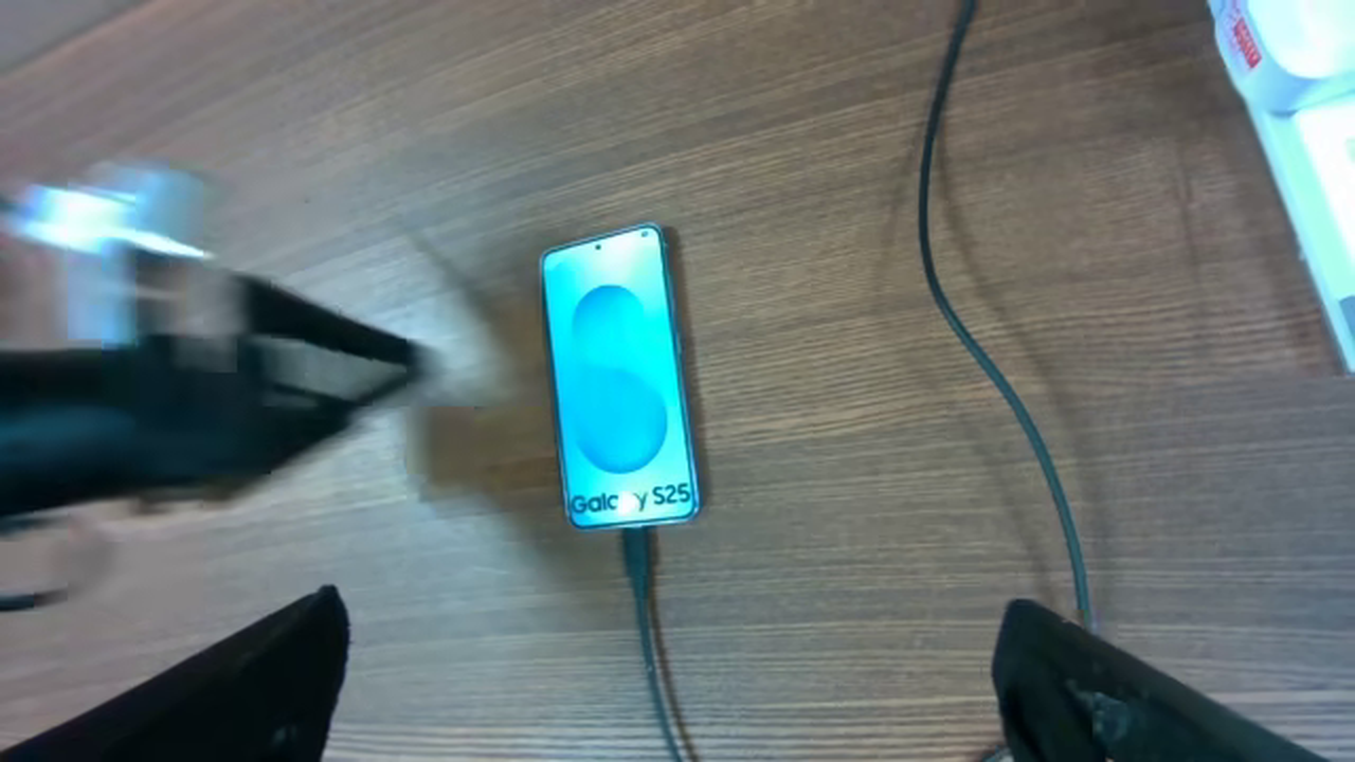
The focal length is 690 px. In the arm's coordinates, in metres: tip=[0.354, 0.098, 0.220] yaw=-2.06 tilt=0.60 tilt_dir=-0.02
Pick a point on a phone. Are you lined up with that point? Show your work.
Phone: pixel (615, 337)
Spot straight below the gripper: (822, 502)
Gap right in the image: about -0.101 m
Gap up in the image: about 0.079 m
Image right, in the arm's axes = (cos(yaw), sin(yaw)) = (cos(-2.06), sin(-2.06)) = (-0.470, -0.883)
Image up, in the arm's axes = (-sin(yaw), cos(yaw)) = (0.883, -0.470)
Move = gap right * image right + gap up * image up = -0.101 * (-0.470, -0.883) + 0.079 * (0.883, -0.470) = (0.117, 0.052) m
New position = tip + move = (0.354, 0.098) + (0.117, 0.052) = (0.471, 0.150) m
Length of the move = sqrt(0.117^2 + 0.052^2) = 0.128 m
Lined up (within 0.02 m)? 0.128 >= 0.02, so no
